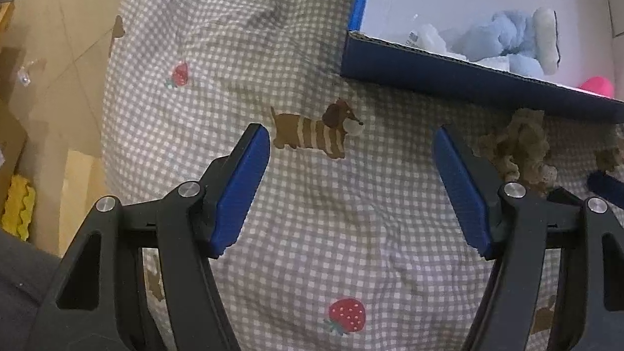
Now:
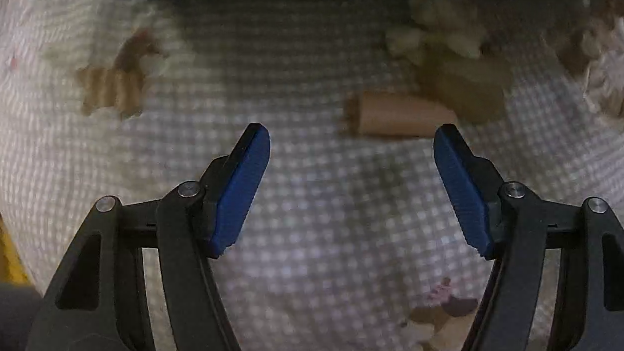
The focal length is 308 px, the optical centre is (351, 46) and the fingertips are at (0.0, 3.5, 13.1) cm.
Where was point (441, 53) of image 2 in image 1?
[521, 156]
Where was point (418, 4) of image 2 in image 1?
[516, 123]
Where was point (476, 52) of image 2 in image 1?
[541, 160]
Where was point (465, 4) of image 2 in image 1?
[543, 127]
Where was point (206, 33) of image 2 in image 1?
[393, 116]
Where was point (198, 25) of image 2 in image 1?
[387, 109]
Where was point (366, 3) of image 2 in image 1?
[486, 115]
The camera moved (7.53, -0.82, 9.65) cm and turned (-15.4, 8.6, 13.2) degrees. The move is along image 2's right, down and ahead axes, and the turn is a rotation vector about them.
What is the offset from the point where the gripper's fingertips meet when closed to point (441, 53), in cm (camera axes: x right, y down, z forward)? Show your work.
In image 1: (521, 156)
Lens distortion: too large to triangulate
Depth by eye ≈ 15.4 cm
Right of the camera = (x - centre x) · depth / focal length = (441 - 351) · 15.4 / 308 = 4.5 cm
Down from the camera = (y - centre y) · depth / focal length = (53 - 46) · 15.4 / 308 = 0.3 cm
Offset = (right, down, depth) - fingertips = (4.5, 0.3, 15.4) - (0.0, 3.5, 13.1) = (4.5, -3.2, 2.3) cm
Between the fingers? no
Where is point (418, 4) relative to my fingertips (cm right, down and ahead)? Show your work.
In image 1: (516, 123)
Lens distortion: too large to triangulate
Depth by eye ≈ 15.8 cm
Right of the camera = (x - centre x) · depth / focal length = (418 - 351) · 15.8 / 308 = 3.4 cm
Down from the camera = (y - centre y) · depth / focal length = (4 - 46) · 15.8 / 308 = -2.2 cm
Offset = (right, down, depth) - fingertips = (3.4, -2.2, 15.8) - (0.0, 3.5, 13.1) = (3.4, -5.7, 2.7) cm
Between the fingers? no
